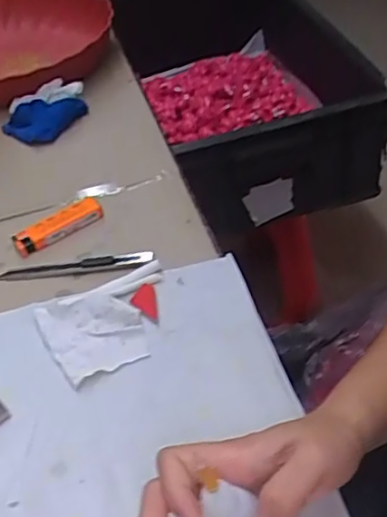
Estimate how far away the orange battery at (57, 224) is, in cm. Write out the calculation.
Edge pixels: (15, 248), (100, 203)
Actual size: about 8.4 cm
Size in the image = sqrt((100 - 15)^2 + (248 - 203)^2) = 96 px
Focal length: about 610 px
Depth = focal length * actual size / size in the image = 610 * 8.4 / 96 = 53.4 cm
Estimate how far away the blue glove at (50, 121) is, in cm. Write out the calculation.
Edge pixels: (8, 120), (86, 115)
Actual size: about 8.3 cm
Size in the image = sqrt((86 - 8)^2 + (120 - 115)^2) = 78 px
Depth = focal length * actual size / size in the image = 610 * 8.3 / 78 = 64.9 cm
